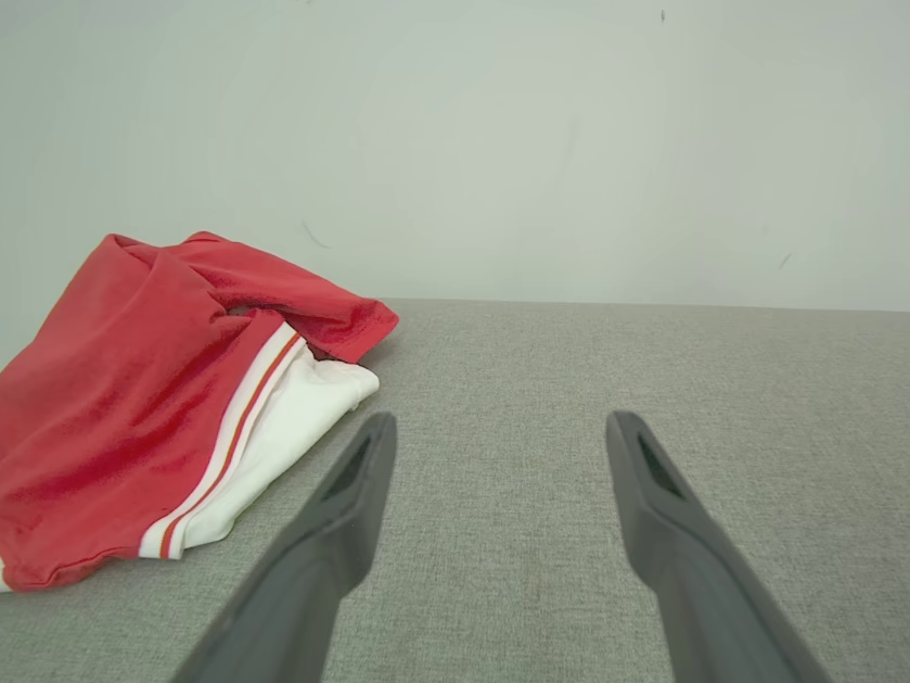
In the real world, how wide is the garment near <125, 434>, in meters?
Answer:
approximately 0.226 meters
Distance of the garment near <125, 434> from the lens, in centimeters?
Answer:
approximately 26.1 centimeters
